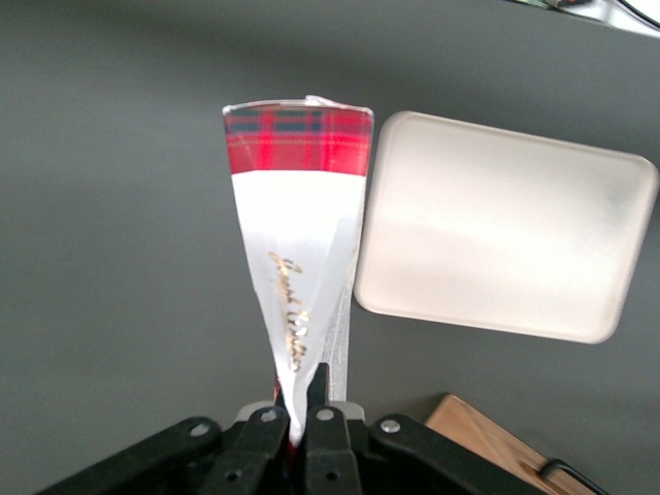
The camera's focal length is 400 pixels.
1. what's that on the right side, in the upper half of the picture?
a cream-white rectangular tray
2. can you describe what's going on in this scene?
a black gripper at the bottom is holding a tapered white wrapper with a red plaid band and gold lettering. a pale rounded rectangular tray lies on the grey surface beside it, and part of a wooden object with a black handle shows near the bottom edge.
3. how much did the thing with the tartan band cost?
i can't tell its price from a photo.
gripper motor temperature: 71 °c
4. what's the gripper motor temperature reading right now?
71 °c
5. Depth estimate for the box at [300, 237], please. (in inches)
4.9 inches
